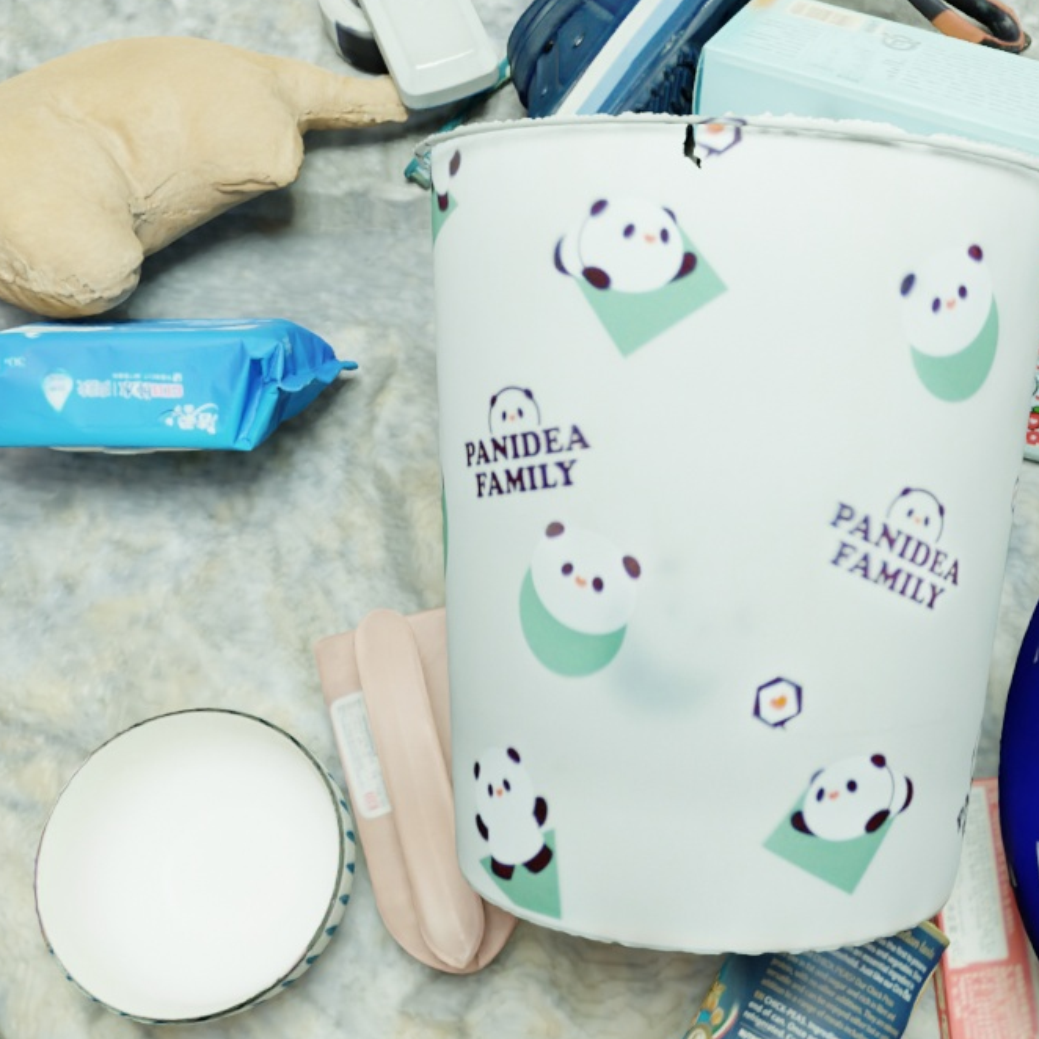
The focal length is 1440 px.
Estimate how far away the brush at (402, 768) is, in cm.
57.8
